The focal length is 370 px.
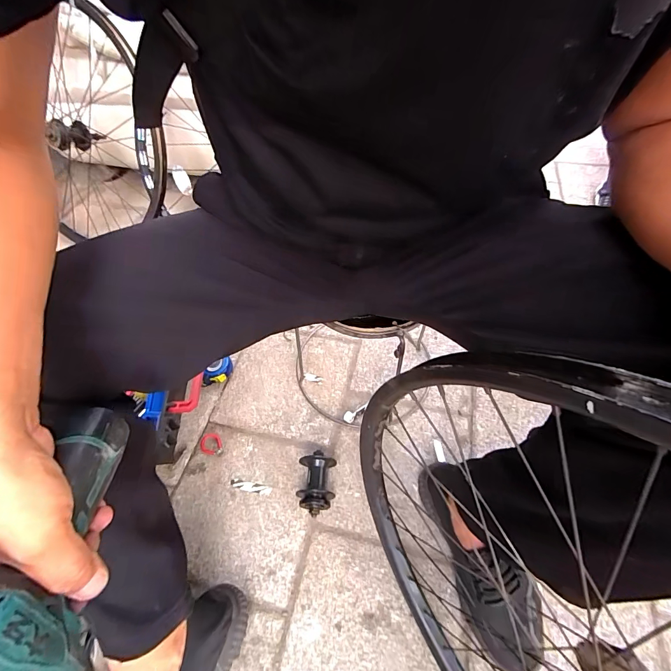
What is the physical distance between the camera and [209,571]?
22.36 inches

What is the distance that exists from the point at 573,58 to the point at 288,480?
643 mm

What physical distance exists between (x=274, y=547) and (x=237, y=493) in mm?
111

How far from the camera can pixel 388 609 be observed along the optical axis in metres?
0.530

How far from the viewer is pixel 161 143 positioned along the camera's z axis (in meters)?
0.829

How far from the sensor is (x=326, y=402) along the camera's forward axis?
0.739 m

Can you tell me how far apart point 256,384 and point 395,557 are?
41.6cm

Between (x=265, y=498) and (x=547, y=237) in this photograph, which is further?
(x=265, y=498)

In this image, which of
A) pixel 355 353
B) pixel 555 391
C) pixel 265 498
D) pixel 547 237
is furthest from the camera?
pixel 355 353

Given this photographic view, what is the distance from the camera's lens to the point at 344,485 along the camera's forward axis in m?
0.638

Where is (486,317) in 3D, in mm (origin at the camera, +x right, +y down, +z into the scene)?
(147, -18, 360)

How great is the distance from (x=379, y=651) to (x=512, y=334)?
471 mm

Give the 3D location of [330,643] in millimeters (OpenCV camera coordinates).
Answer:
(-7, 426, 509)

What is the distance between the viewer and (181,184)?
0.891 meters

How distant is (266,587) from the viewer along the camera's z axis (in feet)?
1.813

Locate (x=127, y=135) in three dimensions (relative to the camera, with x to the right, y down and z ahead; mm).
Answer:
(-493, -473, 870)

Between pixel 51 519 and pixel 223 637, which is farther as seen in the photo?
pixel 223 637

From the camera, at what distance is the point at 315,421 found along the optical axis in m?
0.715

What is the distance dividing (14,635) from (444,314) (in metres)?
0.392

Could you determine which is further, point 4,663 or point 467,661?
point 467,661

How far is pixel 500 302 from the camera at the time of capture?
1.154 feet

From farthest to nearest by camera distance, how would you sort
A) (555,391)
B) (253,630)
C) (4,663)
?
(253,630)
(4,663)
(555,391)

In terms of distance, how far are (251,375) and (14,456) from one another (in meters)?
0.552
